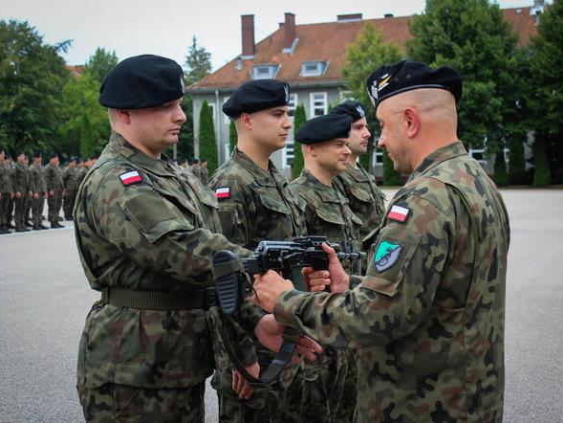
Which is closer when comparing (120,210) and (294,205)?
(120,210)

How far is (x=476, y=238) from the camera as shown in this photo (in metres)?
2.49

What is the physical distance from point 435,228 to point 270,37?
5872cm

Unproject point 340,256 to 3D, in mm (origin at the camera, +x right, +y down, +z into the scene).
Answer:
(248, 190, 3067)

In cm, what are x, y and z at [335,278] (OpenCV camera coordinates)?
(22, 27, 299)

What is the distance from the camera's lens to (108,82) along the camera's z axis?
3.13 metres

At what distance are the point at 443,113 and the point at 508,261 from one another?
9.68 metres

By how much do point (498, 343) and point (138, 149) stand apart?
5.49 feet

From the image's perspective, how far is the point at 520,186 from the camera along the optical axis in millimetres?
44404

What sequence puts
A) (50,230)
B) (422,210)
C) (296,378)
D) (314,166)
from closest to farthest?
(422,210) → (296,378) → (314,166) → (50,230)

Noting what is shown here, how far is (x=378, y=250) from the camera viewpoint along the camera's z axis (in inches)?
97.0

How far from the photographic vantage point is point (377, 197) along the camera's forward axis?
20.4ft

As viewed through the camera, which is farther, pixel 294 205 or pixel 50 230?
pixel 50 230

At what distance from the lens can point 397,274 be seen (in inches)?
93.5

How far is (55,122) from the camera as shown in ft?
193

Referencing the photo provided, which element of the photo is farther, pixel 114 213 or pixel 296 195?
pixel 296 195

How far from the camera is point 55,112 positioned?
57684mm

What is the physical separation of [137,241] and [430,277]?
3.70 feet

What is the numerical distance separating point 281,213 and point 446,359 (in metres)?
1.84

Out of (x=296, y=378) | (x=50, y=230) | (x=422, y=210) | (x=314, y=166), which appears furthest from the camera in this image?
(x=50, y=230)

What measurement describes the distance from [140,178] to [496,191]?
4.58ft

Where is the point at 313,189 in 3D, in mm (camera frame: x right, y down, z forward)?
(235, -156, 5293)

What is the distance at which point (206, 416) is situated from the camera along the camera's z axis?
17.1 ft
